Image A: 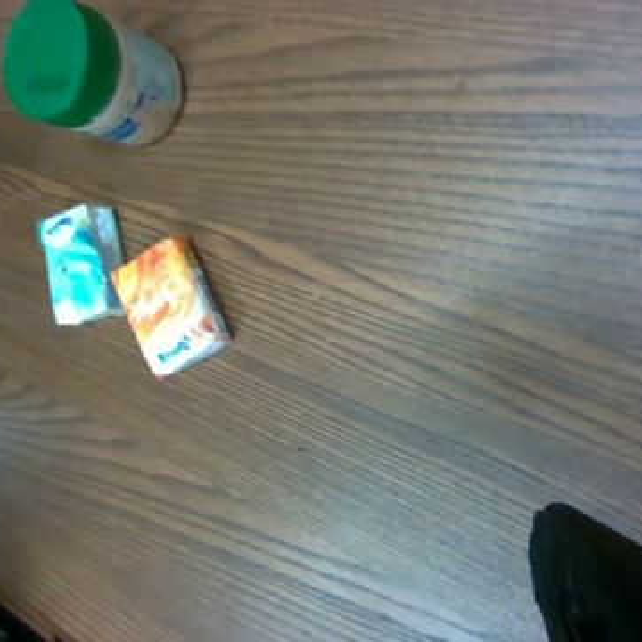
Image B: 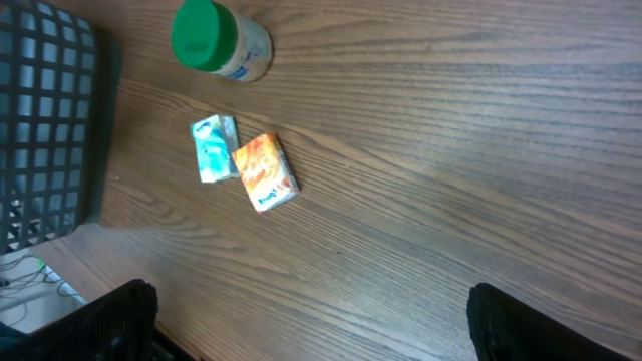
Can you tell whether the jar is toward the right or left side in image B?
left

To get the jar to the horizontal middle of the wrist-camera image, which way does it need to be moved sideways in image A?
right

